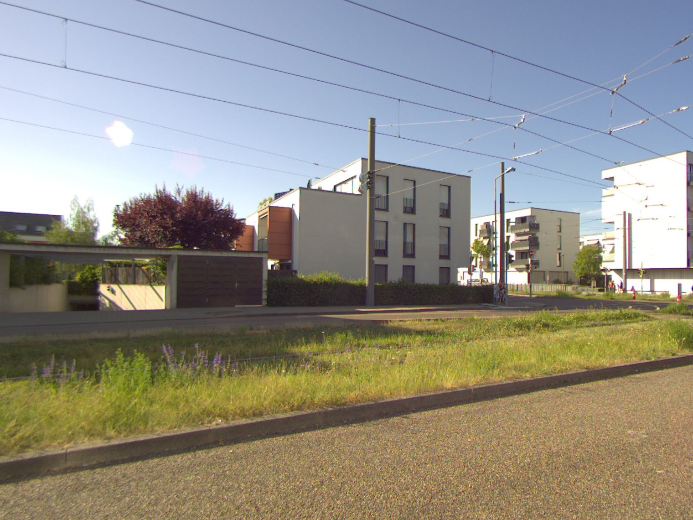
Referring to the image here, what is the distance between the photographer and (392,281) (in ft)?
83.9

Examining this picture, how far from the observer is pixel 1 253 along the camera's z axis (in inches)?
781

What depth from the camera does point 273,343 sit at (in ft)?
31.2

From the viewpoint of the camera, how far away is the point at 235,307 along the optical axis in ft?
65.1

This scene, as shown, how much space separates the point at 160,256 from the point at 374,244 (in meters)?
12.9

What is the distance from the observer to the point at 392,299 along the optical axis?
25698 millimetres

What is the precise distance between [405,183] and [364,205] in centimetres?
390

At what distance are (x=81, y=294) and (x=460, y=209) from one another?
1221 inches

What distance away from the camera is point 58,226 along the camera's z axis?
53.3 metres

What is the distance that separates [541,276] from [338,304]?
58.0m

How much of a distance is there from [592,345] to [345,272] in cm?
2115

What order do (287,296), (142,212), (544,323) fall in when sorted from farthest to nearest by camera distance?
(142,212)
(287,296)
(544,323)

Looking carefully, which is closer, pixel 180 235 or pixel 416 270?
pixel 180 235

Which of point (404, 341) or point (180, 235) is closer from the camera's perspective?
point (404, 341)

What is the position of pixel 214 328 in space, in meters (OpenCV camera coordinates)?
(-3.52, 1.76, 12.30)

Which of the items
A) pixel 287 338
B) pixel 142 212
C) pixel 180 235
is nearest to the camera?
pixel 287 338

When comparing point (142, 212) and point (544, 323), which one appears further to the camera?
point (142, 212)

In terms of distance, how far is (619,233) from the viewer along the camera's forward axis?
57405 millimetres

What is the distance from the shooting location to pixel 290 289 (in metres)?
22.7

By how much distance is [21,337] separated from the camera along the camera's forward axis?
1030 centimetres

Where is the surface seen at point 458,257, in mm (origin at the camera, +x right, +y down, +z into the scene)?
(8428, -136, 33073)

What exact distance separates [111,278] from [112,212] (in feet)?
17.9

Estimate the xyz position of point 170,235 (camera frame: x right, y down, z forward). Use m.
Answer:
(-10.44, -1.41, 27.60)
